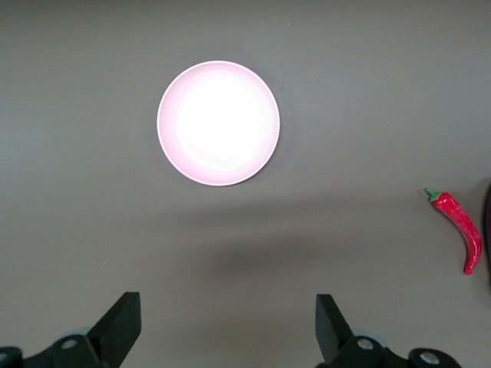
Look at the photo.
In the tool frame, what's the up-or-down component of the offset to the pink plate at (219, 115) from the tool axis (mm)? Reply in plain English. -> A correction of 151 millimeters up.
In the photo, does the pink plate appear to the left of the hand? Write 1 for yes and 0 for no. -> 1
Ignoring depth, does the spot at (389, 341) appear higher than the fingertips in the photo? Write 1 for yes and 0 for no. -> 0.
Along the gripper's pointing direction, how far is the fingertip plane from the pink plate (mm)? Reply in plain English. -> Approximately 339 millimeters.
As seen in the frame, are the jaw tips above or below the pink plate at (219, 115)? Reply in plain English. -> The jaw tips appear below the pink plate at (219, 115) in the frame.
